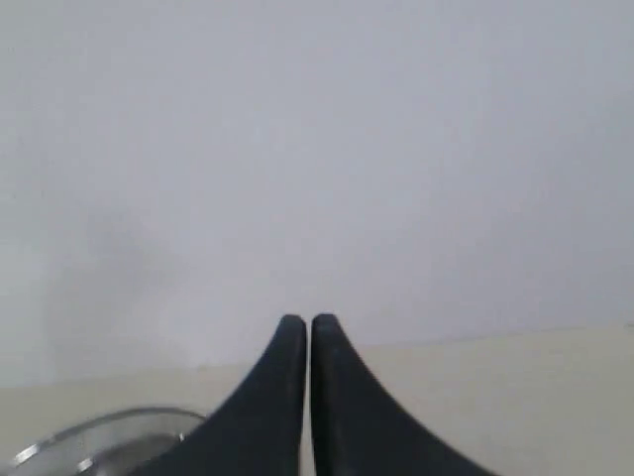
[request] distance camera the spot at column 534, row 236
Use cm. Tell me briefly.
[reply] From the lens, the spot at column 534, row 236 is about 64.2cm away.
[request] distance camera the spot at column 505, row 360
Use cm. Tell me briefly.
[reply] From the lens, the spot at column 505, row 360 is about 63.1cm away.
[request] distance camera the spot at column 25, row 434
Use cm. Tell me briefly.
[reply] From the lens, the spot at column 25, row 434 is about 60.8cm away.
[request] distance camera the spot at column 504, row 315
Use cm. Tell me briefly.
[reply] From the lens, the spot at column 504, row 315 is about 67.9cm away.
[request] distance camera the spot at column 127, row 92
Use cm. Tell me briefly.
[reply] From the lens, the spot at column 127, row 92 is about 58.2cm away.
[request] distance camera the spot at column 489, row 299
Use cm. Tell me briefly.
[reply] From the lens, the spot at column 489, row 299 is about 67.1cm away.
